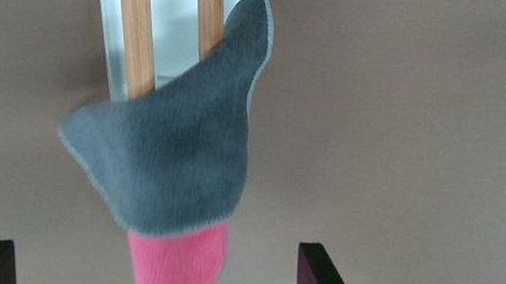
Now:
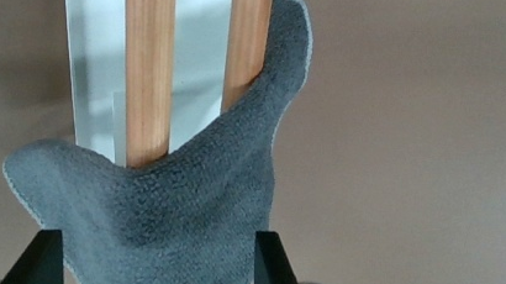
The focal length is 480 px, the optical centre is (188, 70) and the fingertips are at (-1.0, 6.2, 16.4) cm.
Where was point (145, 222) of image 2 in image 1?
[139, 135]
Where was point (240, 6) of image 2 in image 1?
out of view
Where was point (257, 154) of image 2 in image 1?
[223, 101]
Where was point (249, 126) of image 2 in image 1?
[210, 75]
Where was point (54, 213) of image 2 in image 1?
[91, 151]
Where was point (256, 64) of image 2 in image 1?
[216, 36]
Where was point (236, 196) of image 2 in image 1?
[209, 131]
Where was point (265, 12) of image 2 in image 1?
[218, 0]
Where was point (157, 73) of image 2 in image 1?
[140, 33]
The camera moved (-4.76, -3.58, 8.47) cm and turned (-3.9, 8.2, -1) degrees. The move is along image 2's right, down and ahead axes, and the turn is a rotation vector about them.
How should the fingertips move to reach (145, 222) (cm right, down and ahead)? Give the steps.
Same point in image 1: (139, 135)
Lens distortion: small
Corrected for the turn = (139, 135) rotated by (3.9, -8.2, 1) degrees = (68, 102)
Shift in y = 102 - 222 = -120 px
Pixels from centre = 102 - 70 = 32 px
Depth = (focal length * move down - pixels from centre * move ahead) / shift = (480 * (-3.58) - 32 * 8.47) / (-120) = (-1718.4 - 271.04) / (-120) = -1989.44 / (-120) = 16.6 cm
Right of the camera = (x - centre x) * depth / focal length = (145 - 188) * 16.6 / 480 = -1.5 cm
Down from the camera = (y - centre y) * depth / focal length = (222 - 70) * 16.6 / 480 = 5.3 cm
From the fingertips = (right, down, depth) - fingertips = (-1.5, 5.3, 16.6) - (-1.0, 6.2, 16.4) = (-0.5, -0.9, 0.2) cm
Would closing now pinch that exact spot? yes
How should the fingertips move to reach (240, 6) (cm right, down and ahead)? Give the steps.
Same point in image 1: out of view, so can't triangulate
Estimated depth ~ 17.2 cm
Right of the camera = (x - centre x) * depth / focal length = (240 - 188) * 17.2 / 480 = 1.9 cm
Down from the camera = (y - centre y) * depth / focal length = (6 - 70) * 17.2 / 480 = -2.3 cm
From the fingertips = (right, down, depth) - fingertips = (1.9, -2.3, 17.2) - (-1.0, 6.2, 16.4) = (2.9, -8.5, 0.8) cm
Would closing now pinch that exact spot? no
